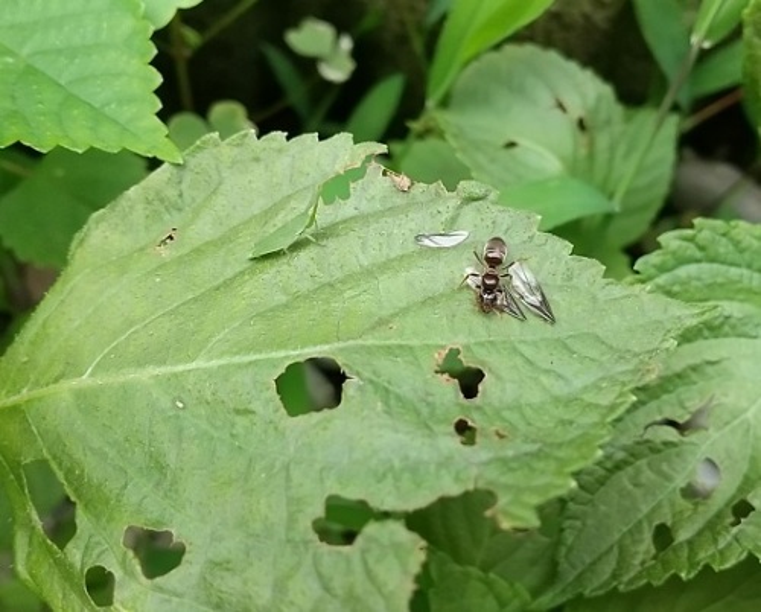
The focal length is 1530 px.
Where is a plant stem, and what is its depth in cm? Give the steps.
Position in the image: (658, 122)
Opposite edges: (615, 206), (699, 41)
Size in pixels = sqrt((699 - 615)**2 + (206 - 41)**2) = 185 px
True size ~ 2.9 cm
Distance from the camera = focal length * true size / size in pixels = 1530 * 2.9 / 185 = 24.0 cm
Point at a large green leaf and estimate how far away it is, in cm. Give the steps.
Position in the image: (559, 137)
Opposite edges: (458, 82), (665, 192)
Size in pixels = sqrt((665 - 458)**2 + (192 - 82)**2) = 234 px
True size ~ 3.9 cm
Distance from the camera = focal length * true size / size in pixels = 1530 * 3.9 / 234 = 25.5 cm
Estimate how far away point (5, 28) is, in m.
0.201
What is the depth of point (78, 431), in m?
0.190
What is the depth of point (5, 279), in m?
0.271
